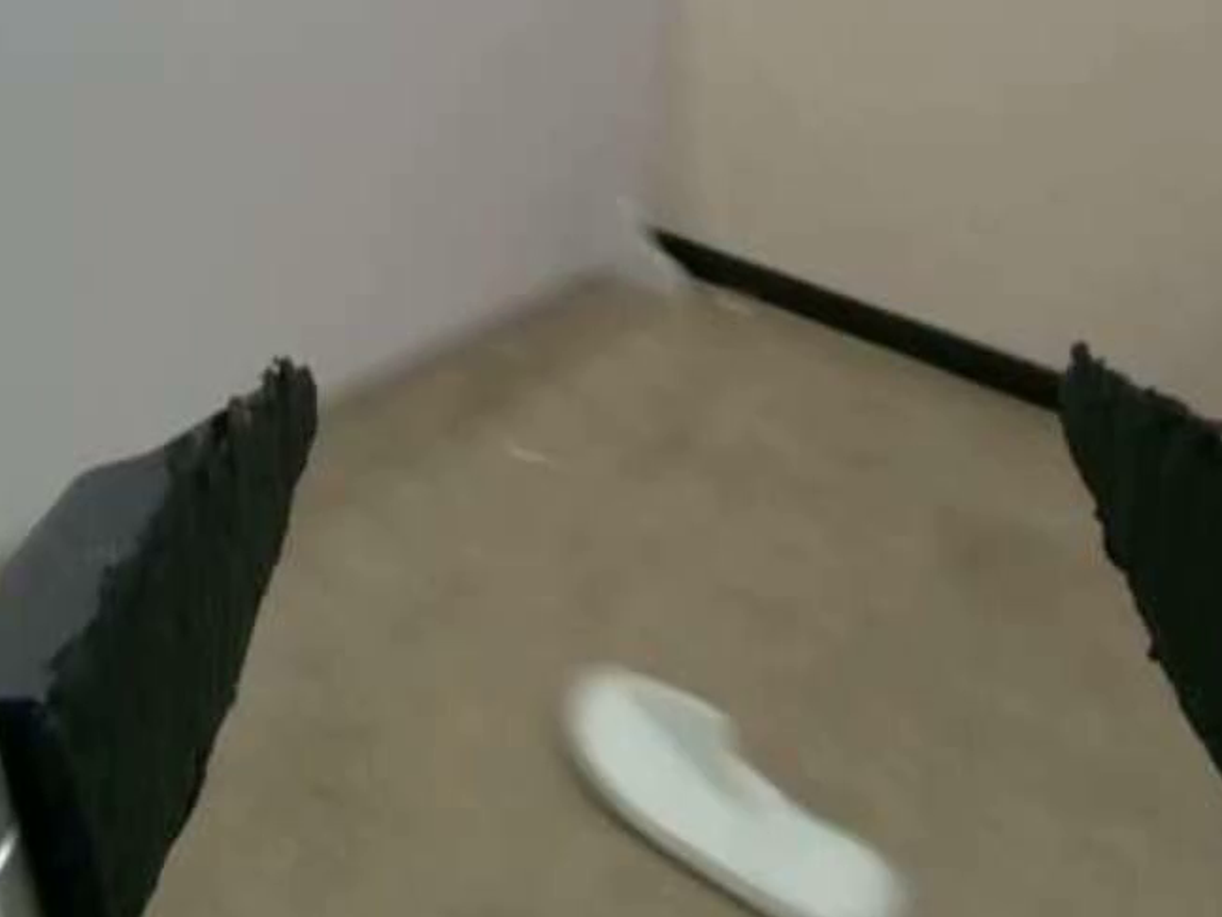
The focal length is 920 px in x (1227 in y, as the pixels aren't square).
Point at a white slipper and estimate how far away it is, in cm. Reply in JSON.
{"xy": [730, 816], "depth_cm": 63.7}
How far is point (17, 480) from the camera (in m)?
0.737
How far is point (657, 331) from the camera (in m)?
1.415
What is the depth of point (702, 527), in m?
0.987
